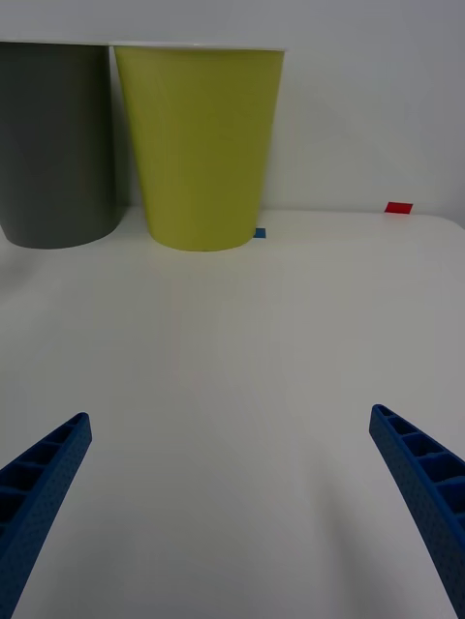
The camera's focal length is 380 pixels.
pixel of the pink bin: Not in this picture
